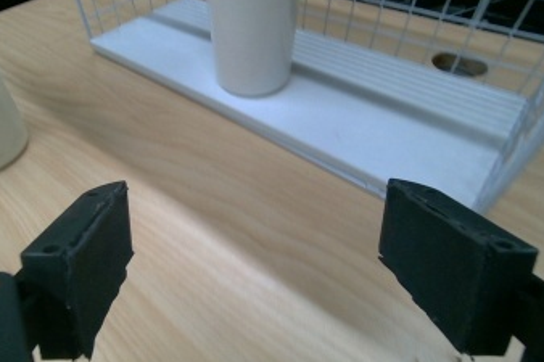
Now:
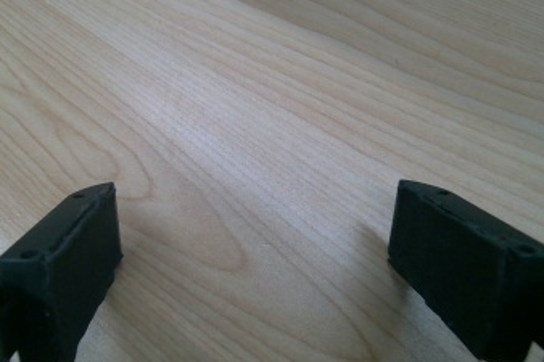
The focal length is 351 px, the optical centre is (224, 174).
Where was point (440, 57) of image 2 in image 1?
[448, 353]
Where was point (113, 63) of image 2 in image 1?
[182, 353]
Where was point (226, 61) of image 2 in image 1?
[271, 355]
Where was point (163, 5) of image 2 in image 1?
[218, 286]
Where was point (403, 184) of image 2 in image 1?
on the gripper
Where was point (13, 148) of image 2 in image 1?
out of view
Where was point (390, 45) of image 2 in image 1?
[405, 338]
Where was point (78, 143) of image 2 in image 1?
out of view
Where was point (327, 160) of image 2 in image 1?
out of view
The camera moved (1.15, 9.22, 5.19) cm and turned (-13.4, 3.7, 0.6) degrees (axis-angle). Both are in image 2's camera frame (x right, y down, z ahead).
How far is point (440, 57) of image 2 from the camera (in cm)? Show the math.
Same point in image 1: (448, 353)
Lens distortion: small
Without the rotation = (448, 353) rotated by (13.4, -3.7, -0.6) degrees = (402, 253)
Parallax in y = 253 - 57 = 196 px
Pixels from centre = 253 - 174 = 79 px
Depth = (focal length × move down - pixels from centre × move ahead) / parallax = (351 × 9.22 - 79 × 5.19) / 196 = (3236.22 - 410.01) / 196 = 2826.21 / 196 = 14.4 cm
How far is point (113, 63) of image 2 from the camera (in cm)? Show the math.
Same point in image 1: (182, 353)
Lens distortion: small
Without the rotation = (182, 353) rotated by (13.4, -3.7, -0.6) degrees = (165, 261)
Parallax in y = 261 - 63 = 198 px
Pixels from centre = 261 - 174 = 87 px
Depth = (focal length × move down - pixels from centre × move ahead) / parallax = (351 × 9.22 - 87 × 5.19) / 198 = (3236.22 - 451.53) / 198 = 2784.69 / 198 = 14.1 cm
